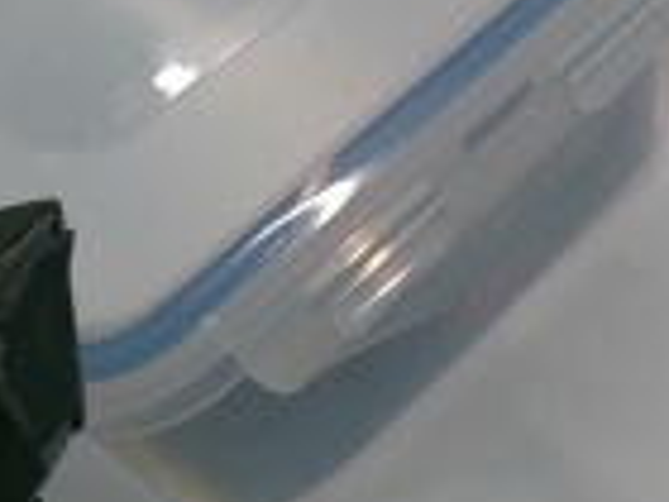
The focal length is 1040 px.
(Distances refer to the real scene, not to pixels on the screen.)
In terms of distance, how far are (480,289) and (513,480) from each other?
34 mm

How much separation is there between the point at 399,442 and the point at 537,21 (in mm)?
78

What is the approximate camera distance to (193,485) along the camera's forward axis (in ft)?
0.572

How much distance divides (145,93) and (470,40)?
4.2cm

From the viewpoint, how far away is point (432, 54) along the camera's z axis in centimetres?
12.8

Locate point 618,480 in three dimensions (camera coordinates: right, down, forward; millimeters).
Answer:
(45, 36, 162)

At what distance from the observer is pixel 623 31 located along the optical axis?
0.139 metres

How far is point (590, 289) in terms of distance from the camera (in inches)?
7.10

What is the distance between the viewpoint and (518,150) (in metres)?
0.136

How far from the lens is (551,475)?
0.542ft

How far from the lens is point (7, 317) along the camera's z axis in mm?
80

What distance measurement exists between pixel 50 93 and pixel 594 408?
3.83 inches

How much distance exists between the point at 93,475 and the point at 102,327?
0.242 feet

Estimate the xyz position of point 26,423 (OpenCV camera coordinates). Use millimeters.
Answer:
(-23, 13, 83)

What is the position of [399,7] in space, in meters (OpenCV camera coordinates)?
(0.009, -0.032, 0.134)

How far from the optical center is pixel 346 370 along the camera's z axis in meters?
0.175

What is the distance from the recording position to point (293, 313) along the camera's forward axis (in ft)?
0.405
